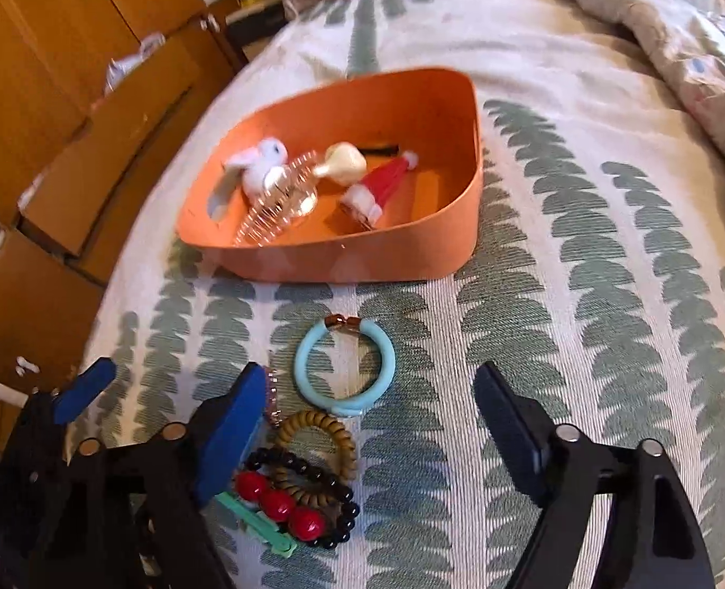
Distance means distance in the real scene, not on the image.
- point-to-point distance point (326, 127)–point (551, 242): 20cm.
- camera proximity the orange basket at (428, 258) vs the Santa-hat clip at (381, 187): The orange basket.
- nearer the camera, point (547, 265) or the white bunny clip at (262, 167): Point (547, 265).
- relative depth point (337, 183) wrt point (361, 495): 8cm.
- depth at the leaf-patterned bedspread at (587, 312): 14cm.
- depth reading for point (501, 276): 17cm.
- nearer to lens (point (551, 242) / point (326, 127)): Point (551, 242).
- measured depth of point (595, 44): 25cm.
